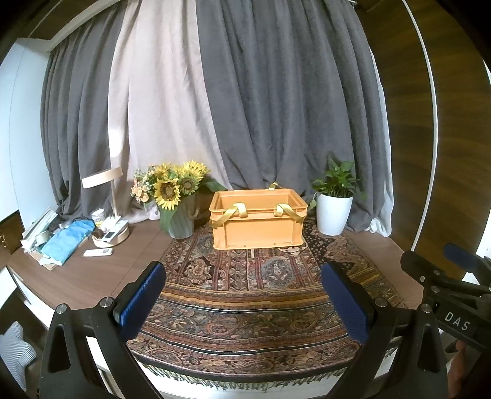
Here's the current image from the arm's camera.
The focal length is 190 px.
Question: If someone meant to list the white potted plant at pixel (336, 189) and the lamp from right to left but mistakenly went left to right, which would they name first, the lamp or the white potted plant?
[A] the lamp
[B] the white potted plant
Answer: [A] the lamp

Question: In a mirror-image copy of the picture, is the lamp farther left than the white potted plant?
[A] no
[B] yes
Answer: [A] no

